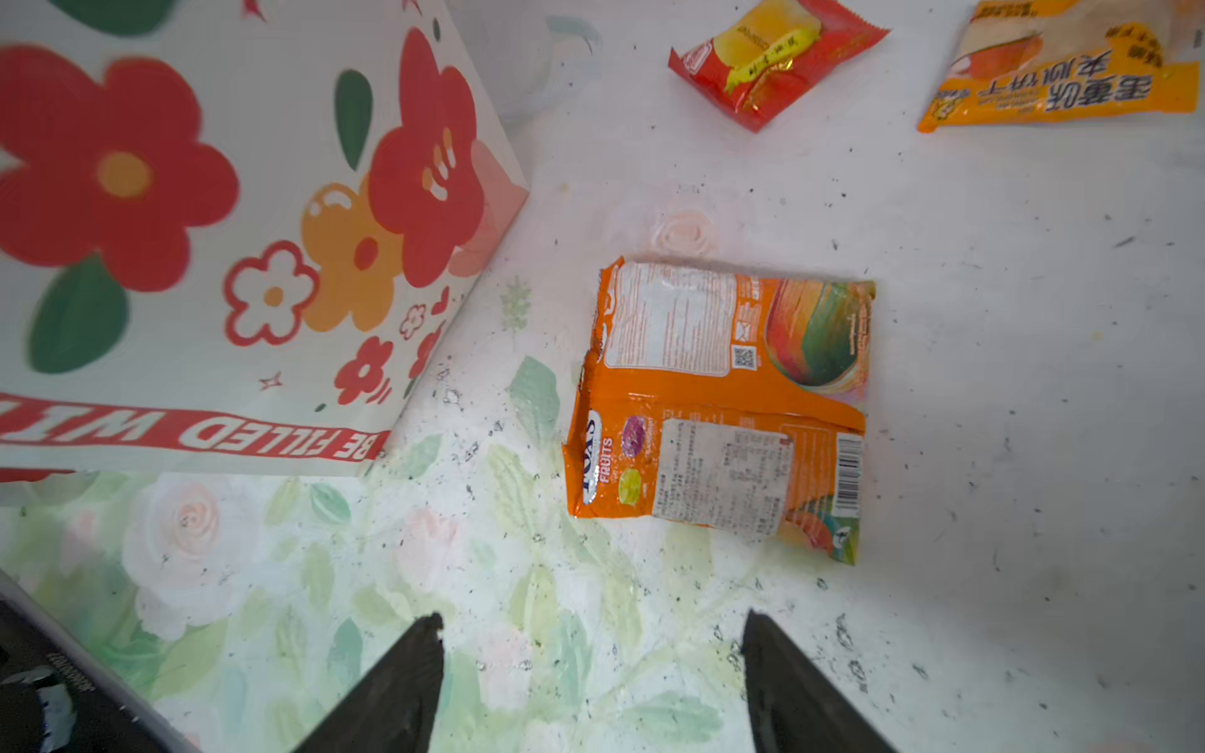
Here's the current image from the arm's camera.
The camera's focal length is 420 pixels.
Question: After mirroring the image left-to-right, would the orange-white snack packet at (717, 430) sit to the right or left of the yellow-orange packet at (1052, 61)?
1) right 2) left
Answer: 1

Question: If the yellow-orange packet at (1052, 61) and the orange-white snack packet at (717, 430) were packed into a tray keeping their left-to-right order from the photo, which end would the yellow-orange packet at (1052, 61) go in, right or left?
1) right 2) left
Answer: 1

